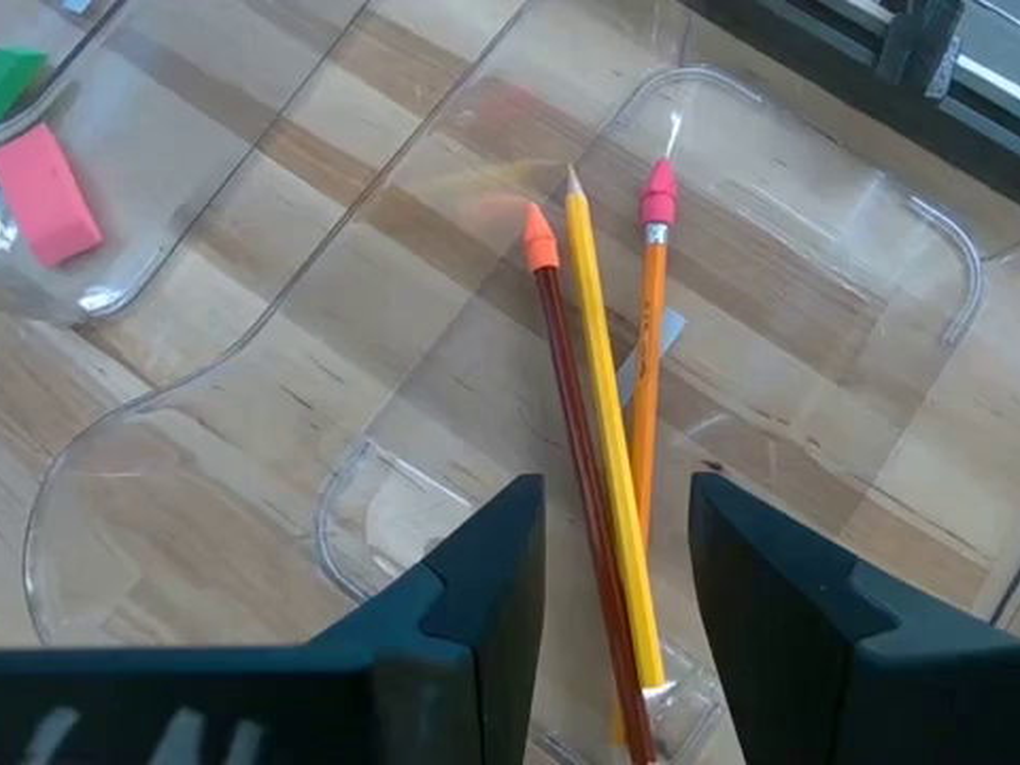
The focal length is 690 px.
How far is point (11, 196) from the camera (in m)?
0.24
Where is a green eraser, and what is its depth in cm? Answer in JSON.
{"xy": [7, 73], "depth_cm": 24.9}
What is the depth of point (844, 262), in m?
0.25
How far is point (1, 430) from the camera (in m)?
0.24
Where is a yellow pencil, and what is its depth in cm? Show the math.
Location: (579, 211)
Opposite edges: (569, 177), (652, 687)
Size in the image = sqrt((652 - 569)^2 + (687 - 177)^2) = 517 px
True size: about 17.2 cm
Distance from the camera = focal length * true size / size in the image = 690 * 17.2 / 517 = 23.0 cm
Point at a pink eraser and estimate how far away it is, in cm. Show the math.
Location: (30, 166)
Opposite edges: (13, 211), (75, 182)
Size in the image = sqrt((75 - 13)^2 + (211 - 182)^2) = 68 px
True size: about 2.3 cm
Distance from the camera = focal length * true size / size in the image = 690 * 2.3 / 68 = 23.3 cm
